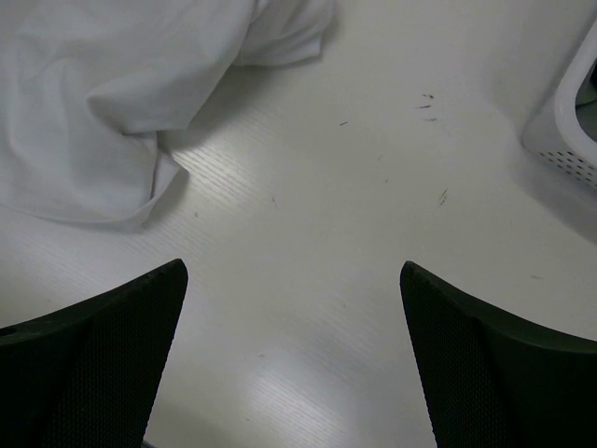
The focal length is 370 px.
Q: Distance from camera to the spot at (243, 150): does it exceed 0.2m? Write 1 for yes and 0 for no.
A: 1
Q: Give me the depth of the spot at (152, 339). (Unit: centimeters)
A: It's about 11.6cm away.
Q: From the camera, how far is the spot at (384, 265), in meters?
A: Around 0.344m.
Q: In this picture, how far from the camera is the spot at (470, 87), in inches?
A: 13.9in, roughly.
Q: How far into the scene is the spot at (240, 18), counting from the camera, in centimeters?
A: Maybe 26.3cm.
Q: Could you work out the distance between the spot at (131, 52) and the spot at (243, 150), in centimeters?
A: It comes to 13.7cm.
